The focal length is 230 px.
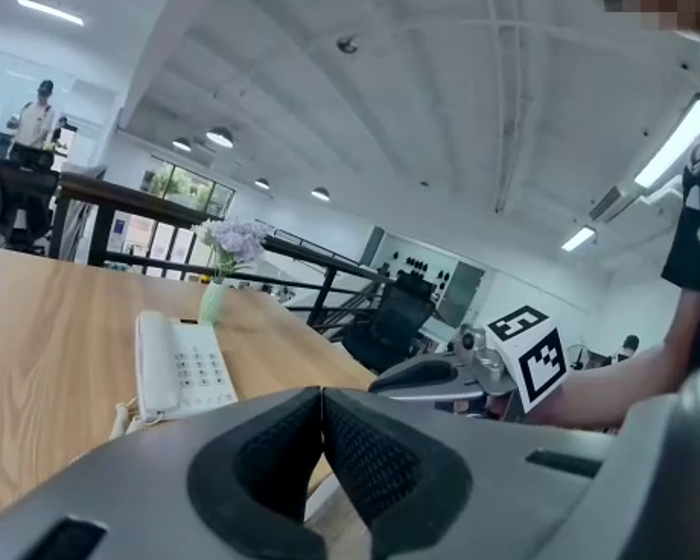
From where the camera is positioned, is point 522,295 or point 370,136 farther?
point 522,295

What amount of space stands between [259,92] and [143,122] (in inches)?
134.05

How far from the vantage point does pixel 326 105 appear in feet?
11.193

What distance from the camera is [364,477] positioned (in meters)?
0.071

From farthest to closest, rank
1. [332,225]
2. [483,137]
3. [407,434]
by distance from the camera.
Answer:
[332,225], [483,137], [407,434]

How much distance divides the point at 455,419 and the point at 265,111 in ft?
17.479

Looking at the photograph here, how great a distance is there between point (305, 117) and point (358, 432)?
5031mm

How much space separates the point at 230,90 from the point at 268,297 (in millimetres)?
4604

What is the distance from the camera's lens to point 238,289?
0.921 meters

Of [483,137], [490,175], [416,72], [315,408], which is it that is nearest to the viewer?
[315,408]

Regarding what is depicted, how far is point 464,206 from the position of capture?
4.998 m

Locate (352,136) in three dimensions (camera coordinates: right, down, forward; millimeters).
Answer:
(99, -2863, 4158)

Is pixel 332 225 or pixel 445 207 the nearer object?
pixel 445 207

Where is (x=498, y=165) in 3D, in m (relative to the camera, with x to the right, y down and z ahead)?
(2.369, -1.780, 3.144)

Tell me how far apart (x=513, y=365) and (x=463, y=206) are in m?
5.729

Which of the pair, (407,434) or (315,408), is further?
(315,408)

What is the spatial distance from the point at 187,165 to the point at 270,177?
8.010ft

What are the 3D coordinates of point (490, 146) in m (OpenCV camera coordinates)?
(2.204, -2.016, 3.024)

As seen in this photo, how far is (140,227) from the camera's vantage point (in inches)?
176.13

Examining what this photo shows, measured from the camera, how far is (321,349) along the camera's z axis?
0.764 m

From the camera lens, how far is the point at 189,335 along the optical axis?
0.381m

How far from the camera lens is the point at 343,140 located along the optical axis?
14.378 ft

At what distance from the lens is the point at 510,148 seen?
2.640 m
